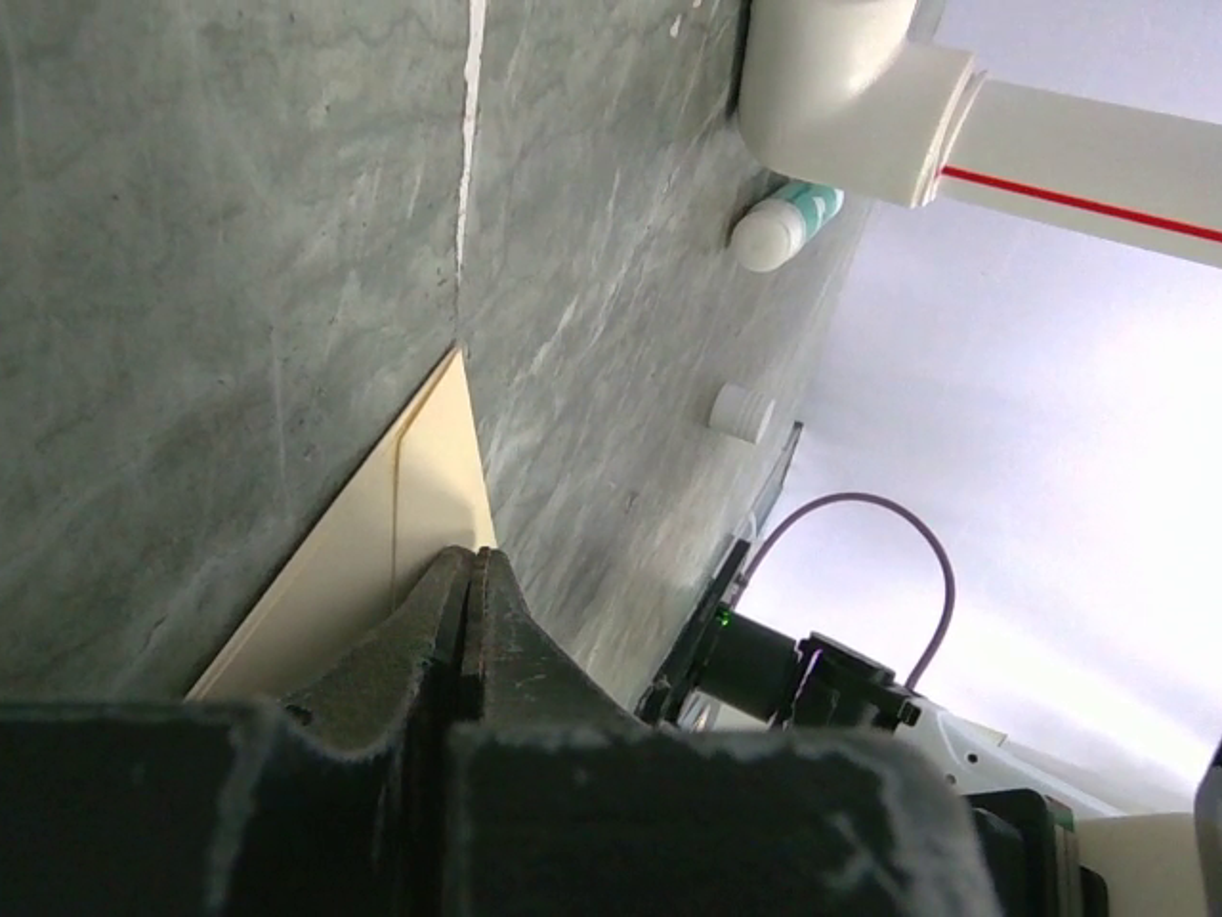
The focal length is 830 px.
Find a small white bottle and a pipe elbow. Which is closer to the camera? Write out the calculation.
Small white bottle: pixel (783, 220), depth ~ 23.8 cm
Pipe elbow: pixel (858, 96), depth ~ 17.6 cm
Depths: 17.6 < 23.8
Answer: pipe elbow
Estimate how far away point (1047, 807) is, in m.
0.159
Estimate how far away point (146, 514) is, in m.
0.080
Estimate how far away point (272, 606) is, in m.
0.104
